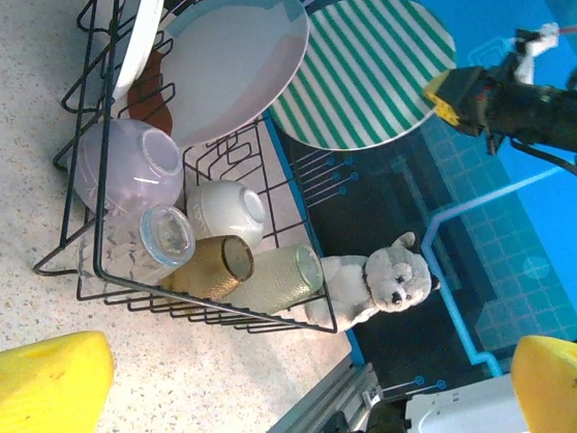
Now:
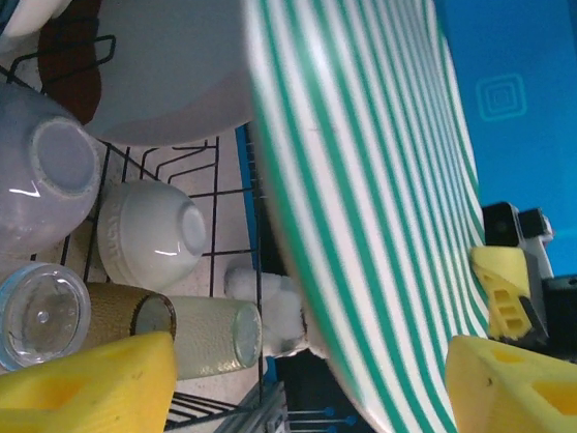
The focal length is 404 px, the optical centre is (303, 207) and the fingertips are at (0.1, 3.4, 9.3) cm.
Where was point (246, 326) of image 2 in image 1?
[306, 261]
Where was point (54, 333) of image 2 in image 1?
[175, 247]
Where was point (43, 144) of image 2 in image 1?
[148, 142]
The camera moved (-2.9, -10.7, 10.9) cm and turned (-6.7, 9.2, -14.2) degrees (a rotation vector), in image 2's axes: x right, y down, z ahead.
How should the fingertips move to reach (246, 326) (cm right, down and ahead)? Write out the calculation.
Same point in image 1: (306, 261)
Lens distortion: small
Corrected for the turn = (306, 261) rotated by (6.7, -9.2, 14.2) degrees = (234, 205)
Parallax in y = 205 - 326 = -121 px
Pixels from centre = 205 - 207 = -2 px
Depth = (focal length * move down - pixels from centre * move ahead) / parallax = (404 * (-10.7) - (-2) * 10.9) / (-121) = (-4322.8 - (-21.8)) / (-121) = -4301 / (-121) = 35.5 cm
Right of the camera = (x - centre x) * depth / focal length = (246 - 303) * 35.5 / 404 = -5.0 cm
Down from the camera = (y - centre y) * depth / focal length = (326 - 207) * 35.5 / 404 = 10.5 cm
From the fingertips = (right, down, depth) - fingertips = (-5.0, 10.5, 35.5) - (0.1, 3.4, 9.3) = (-5.1, 7.1, 26.2) cm
Is that point where the fingertips would close? no
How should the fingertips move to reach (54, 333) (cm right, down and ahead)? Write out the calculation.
Same point in image 1: (175, 247)
Lens distortion: small
Corrected for the turn = (175, 247) rotated by (6.7, -9.2, 14.2) degrees = (99, 158)
Parallax in y = 158 - 333 = -175 px
Pixels from centre = 158 - 207 = -49 px
Depth = (focal length * move down - pixels from centre * move ahead) / parallax = (404 * (-10.7) - (-49) * 10.9) / (-175) = (-4322.8 - (-534.1)) / (-175) = -3788.7 / (-175) = 21.6 cm
Right of the camera ≈ -13.5 cm
Down from the camera ≈ 6.8 cm
From the fingertips = (right, down, depth) - fingertips = (-13.5, 6.8, 21.6) - (0.1, 3.4, 9.3) = (-13.6, 3.4, 12.3) cm
Is that point where the fingertips would close? no
